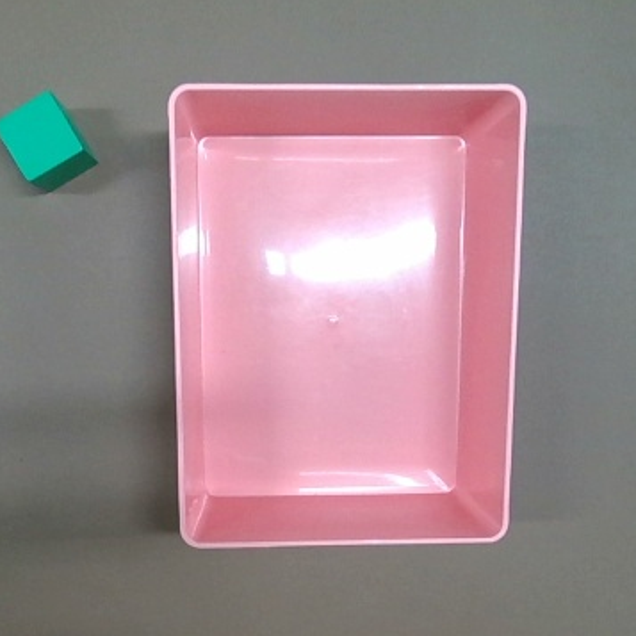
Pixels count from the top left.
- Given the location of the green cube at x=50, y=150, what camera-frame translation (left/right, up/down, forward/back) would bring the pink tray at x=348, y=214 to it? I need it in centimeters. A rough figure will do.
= 22 to the left, 3 up and 6 back
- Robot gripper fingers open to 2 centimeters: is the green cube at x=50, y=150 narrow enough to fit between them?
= nope
